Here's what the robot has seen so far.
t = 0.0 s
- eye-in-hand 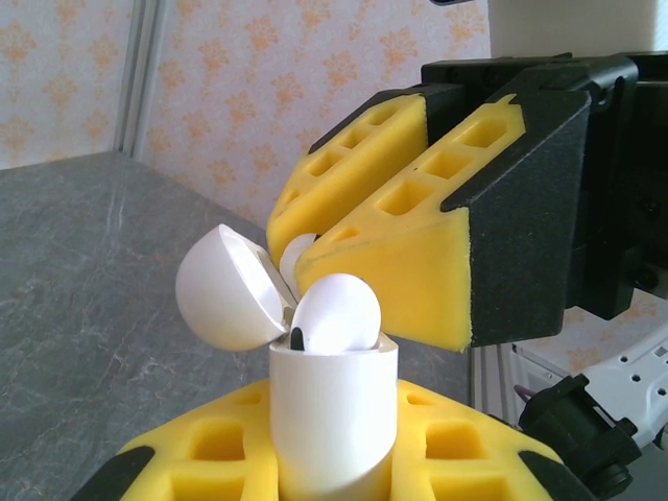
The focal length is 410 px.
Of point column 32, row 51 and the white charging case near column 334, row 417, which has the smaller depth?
the white charging case near column 334, row 417
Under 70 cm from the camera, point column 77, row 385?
yes
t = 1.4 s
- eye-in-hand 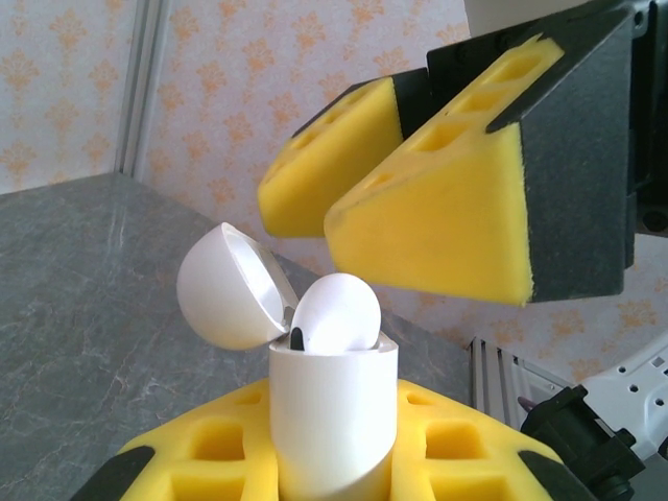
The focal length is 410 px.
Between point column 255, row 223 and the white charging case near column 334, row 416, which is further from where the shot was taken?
point column 255, row 223
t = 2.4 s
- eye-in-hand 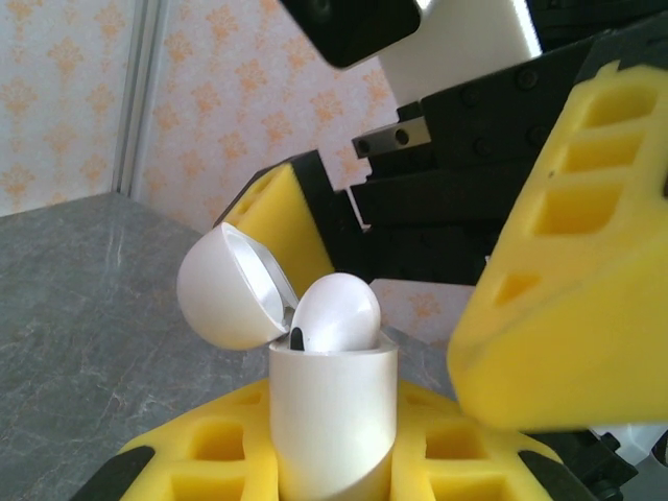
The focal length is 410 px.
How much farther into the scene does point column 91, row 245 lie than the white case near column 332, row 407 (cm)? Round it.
54 cm
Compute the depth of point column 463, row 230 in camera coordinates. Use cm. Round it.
14 cm
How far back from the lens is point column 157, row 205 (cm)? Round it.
82 cm
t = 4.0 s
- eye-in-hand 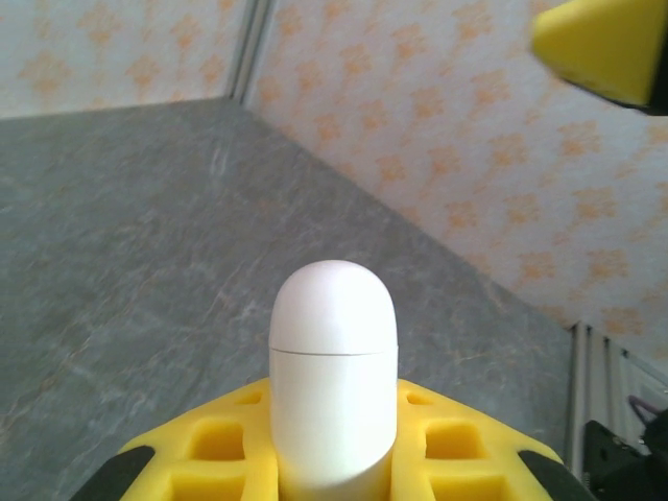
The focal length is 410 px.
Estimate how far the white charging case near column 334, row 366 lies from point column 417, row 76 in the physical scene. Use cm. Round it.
66 cm
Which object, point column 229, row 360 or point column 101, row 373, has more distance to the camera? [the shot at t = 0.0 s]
point column 229, row 360
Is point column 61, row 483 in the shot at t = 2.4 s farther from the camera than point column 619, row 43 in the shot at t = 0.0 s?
yes
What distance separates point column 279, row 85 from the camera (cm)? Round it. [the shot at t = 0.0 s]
67 cm
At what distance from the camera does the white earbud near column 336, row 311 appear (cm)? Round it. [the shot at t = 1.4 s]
7 cm
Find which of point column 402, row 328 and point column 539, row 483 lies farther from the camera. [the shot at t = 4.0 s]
point column 402, row 328
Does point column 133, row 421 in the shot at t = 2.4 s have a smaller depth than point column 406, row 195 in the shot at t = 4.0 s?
yes
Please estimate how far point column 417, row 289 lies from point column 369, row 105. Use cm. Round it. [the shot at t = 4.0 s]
34 cm
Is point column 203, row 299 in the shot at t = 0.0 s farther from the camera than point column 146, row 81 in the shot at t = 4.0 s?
no
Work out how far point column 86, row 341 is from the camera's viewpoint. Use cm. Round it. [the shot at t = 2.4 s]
44 cm
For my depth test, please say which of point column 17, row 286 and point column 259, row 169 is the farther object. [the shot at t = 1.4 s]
point column 259, row 169
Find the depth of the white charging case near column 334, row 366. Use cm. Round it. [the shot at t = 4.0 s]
6 cm
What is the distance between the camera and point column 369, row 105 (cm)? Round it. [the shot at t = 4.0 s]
69 cm
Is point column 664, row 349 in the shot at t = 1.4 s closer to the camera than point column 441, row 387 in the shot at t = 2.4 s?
yes
